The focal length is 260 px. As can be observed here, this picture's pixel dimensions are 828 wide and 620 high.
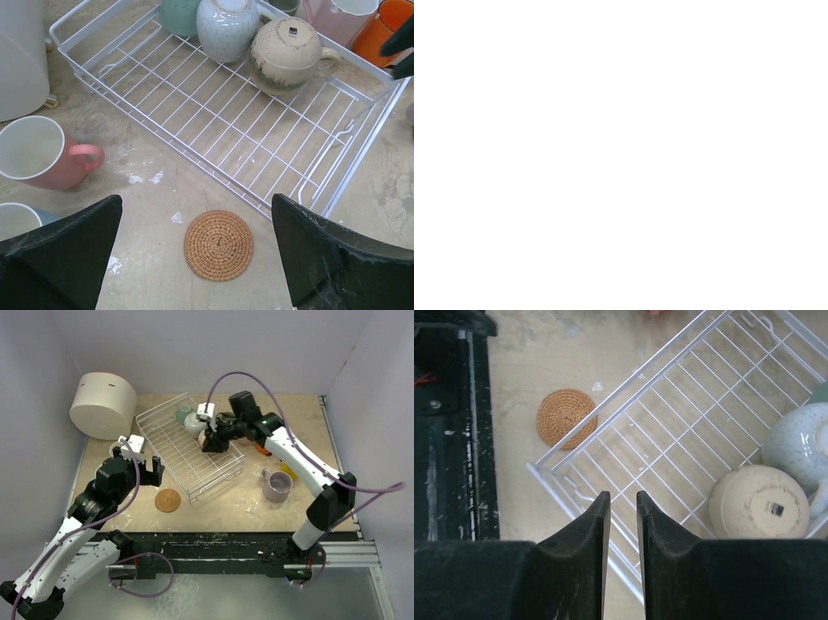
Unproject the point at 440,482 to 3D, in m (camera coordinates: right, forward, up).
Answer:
(-0.294, 0.398, -0.023)

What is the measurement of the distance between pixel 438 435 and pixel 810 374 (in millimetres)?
601

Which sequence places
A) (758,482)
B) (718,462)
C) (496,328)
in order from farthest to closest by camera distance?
(718,462)
(758,482)
(496,328)

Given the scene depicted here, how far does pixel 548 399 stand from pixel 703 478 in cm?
27.4

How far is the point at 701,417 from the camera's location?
1.289 feet

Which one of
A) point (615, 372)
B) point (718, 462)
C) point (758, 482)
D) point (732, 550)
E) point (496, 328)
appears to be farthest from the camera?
point (615, 372)

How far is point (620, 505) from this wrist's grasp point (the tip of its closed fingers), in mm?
239

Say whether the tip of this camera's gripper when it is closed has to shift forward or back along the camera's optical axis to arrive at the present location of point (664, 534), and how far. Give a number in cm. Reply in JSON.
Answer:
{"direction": "back", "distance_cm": 6.6}

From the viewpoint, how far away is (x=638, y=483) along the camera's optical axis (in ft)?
1.271

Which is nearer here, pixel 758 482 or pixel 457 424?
pixel 758 482

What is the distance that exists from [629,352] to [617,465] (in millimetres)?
188

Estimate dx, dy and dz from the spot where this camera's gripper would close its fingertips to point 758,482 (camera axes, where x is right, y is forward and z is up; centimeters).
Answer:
(13.6, 10.5, 0.1)

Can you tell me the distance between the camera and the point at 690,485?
1.258ft

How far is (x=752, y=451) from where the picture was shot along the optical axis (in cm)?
38.5

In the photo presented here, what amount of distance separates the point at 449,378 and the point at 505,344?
0.108m

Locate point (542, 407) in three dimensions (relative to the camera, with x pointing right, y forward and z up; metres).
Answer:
(-0.133, 0.407, 0.098)

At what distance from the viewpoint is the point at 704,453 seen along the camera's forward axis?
38.9 centimetres

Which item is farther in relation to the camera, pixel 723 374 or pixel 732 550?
pixel 723 374

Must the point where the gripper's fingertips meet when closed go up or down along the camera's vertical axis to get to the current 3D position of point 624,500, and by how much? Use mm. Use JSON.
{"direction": "down", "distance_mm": 33}

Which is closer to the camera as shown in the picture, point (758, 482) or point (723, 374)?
point (758, 482)

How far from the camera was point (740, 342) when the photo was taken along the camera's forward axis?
40.7 centimetres

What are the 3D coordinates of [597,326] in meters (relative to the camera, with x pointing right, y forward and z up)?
(-0.046, 0.423, 0.239)

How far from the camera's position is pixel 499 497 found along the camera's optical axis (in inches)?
15.68

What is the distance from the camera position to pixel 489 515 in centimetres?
39.5

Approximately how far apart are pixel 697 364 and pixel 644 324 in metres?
0.110

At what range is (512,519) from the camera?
393mm

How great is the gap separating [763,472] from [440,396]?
0.485 meters
